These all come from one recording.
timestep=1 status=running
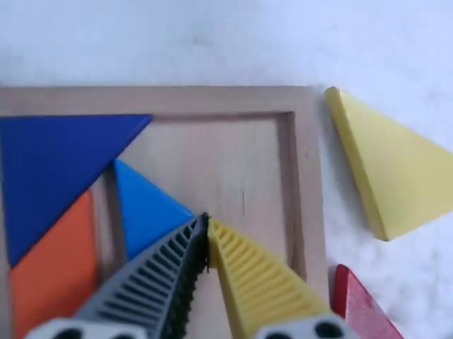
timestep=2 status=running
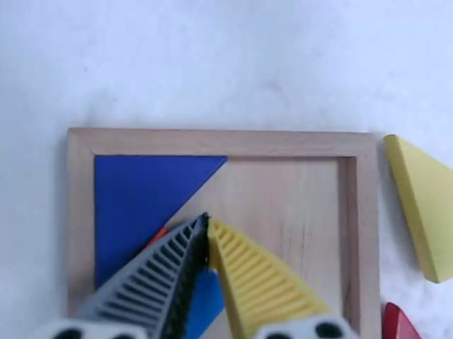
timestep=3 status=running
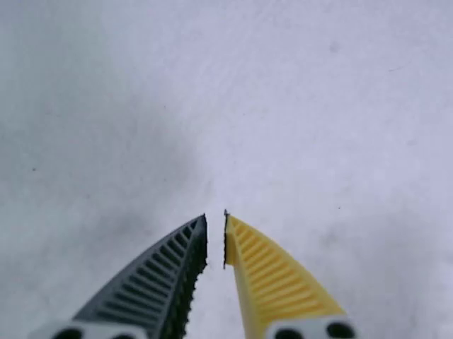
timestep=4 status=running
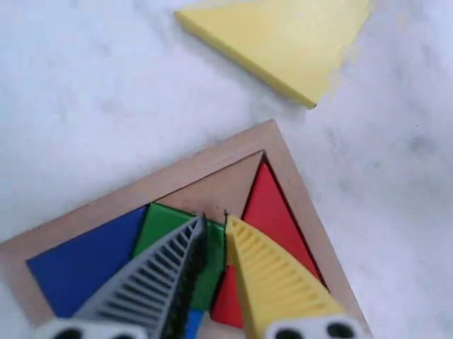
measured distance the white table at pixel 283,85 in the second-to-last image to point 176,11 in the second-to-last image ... 6.5 centimetres
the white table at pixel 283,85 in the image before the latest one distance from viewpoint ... 16.7 centimetres
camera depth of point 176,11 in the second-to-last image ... 15.9 centimetres
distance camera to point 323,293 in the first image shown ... 12.9 centimetres
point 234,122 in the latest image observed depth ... 14.2 centimetres
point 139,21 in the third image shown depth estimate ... 15.5 centimetres
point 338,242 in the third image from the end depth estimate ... 14.0 centimetres
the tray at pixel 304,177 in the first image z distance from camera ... 13.1 centimetres
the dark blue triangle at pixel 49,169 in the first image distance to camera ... 10.7 centimetres
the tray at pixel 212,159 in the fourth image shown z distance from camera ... 13.3 centimetres
